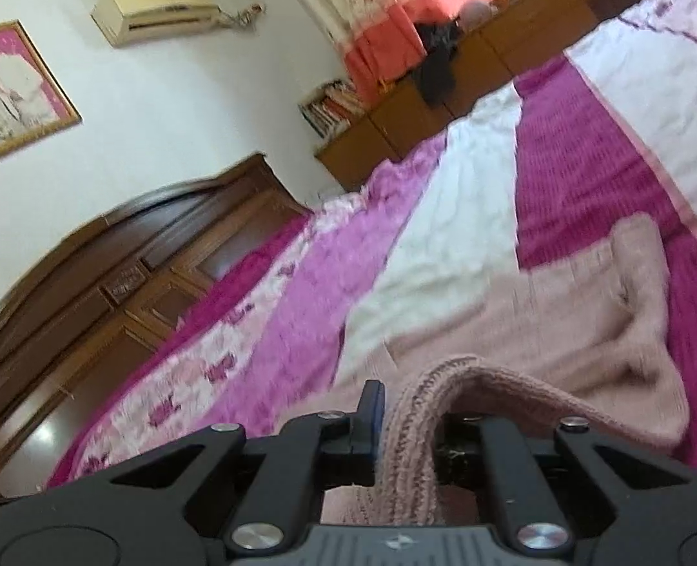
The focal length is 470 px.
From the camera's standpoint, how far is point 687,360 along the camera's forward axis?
8.62 inches

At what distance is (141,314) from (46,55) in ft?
4.33

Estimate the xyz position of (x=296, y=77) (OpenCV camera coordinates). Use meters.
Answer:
(-0.364, -1.333, 2.940)

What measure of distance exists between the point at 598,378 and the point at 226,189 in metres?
2.00

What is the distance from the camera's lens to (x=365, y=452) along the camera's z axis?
92 millimetres

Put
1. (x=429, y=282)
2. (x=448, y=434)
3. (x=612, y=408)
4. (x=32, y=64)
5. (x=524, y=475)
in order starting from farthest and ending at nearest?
(x=32, y=64)
(x=429, y=282)
(x=612, y=408)
(x=448, y=434)
(x=524, y=475)

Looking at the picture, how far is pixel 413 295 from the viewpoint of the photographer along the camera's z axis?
64.4 centimetres

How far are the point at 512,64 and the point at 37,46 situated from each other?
7.429ft

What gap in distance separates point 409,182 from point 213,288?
2.482ft

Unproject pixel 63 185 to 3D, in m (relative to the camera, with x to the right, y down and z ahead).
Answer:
(-1.057, -0.347, 1.525)

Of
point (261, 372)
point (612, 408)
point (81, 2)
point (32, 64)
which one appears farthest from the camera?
point (81, 2)

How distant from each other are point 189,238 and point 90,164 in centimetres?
50.8

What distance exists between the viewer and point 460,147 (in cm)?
125.6

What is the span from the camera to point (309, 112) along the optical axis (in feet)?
9.46

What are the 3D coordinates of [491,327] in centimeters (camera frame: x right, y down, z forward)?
(13.3, 4.2, 43.4)

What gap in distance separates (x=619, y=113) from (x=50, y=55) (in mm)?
2192

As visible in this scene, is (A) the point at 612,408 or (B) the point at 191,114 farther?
(B) the point at 191,114

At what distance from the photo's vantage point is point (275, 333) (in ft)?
3.02

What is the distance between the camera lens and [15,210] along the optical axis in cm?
134.5

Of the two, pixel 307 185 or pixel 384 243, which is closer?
pixel 384 243

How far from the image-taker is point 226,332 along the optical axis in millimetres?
1190

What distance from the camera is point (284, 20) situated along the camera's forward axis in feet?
9.15

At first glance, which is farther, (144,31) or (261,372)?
(144,31)
